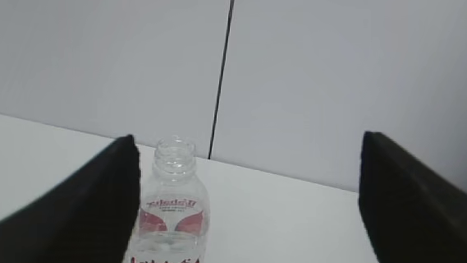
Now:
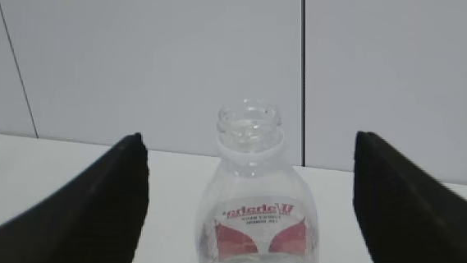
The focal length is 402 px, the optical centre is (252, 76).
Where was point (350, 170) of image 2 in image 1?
[244, 164]
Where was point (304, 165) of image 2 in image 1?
[210, 157]
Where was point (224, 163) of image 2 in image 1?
[155, 175]
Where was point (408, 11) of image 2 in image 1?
[304, 54]
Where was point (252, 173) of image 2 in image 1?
[172, 182]
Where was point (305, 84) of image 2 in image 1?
[220, 94]
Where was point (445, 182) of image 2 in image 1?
[312, 180]
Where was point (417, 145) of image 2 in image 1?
[296, 151]
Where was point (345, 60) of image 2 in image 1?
[253, 81]
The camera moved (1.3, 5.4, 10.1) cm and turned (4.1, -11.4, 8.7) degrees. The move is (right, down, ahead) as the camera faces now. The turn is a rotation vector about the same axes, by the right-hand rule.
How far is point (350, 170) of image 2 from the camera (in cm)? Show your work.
In image 1: (244, 164)
Lens distortion: small
Corrected for the turn = (244, 164) rotated by (-4.1, 11.4, -8.7) degrees = (341, 191)
Disparity in y = 191 - 170 = 21 px
Pixels from centre = 191 - 76 = 115 px
Depth = (focal length * move down - pixels from centre * move ahead) / disparity = (402 * 5.4 - 115 * 10.1) / 21 = (2170.8 - 1161.5) / 21 = 1009.3 / 21 = 48.1 cm
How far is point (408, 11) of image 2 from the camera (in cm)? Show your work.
In image 1: (304, 54)
Lens distortion: small
Corrected for the turn = (304, 54) rotated by (-4.1, 11.4, -8.7) degrees = (386, 68)
Disparity in y = 68 - 11 = 57 px
Pixels from centre = 68 - 76 = -8 px
Depth = (focal length * move down - pixels from centre * move ahead) / disparity = (402 * 5.4 - (-8) * 10.1) / 57 = (2170.8 - (-80.8)) / 57 = 2251.6 / 57 = 39.5 cm
